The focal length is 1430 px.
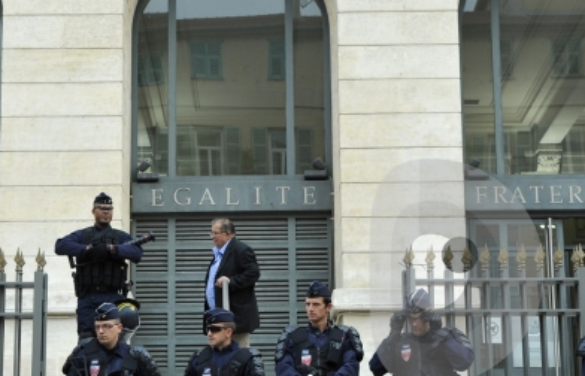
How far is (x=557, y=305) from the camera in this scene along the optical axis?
486 inches

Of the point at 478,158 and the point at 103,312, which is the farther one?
the point at 478,158

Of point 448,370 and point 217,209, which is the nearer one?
point 448,370

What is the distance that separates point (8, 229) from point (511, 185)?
617cm

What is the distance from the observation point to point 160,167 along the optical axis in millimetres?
18041

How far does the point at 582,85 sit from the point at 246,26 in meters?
4.36

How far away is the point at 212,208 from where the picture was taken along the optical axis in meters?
17.7

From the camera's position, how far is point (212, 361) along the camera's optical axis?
12.0m

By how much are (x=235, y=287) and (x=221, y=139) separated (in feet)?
15.3

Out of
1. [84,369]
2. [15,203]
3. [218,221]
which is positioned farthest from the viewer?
[15,203]

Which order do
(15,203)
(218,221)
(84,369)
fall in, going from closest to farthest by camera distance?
1. (84,369)
2. (218,221)
3. (15,203)

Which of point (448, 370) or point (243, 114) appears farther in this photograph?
point (243, 114)

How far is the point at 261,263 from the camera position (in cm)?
1784

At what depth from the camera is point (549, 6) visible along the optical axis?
1871cm

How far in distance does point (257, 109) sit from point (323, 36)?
49.9 inches

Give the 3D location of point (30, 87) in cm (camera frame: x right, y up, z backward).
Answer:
(-316, 122, -1720)

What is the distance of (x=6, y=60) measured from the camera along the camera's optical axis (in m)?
17.3

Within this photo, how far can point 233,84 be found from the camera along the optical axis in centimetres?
1828

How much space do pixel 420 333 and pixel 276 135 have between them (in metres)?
6.59

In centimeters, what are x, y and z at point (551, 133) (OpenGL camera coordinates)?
(327, 69, -1831)

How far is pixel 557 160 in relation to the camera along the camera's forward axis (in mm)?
18249

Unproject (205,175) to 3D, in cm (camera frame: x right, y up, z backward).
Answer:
(-110, 16, -1800)

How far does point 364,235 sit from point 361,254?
0.76ft
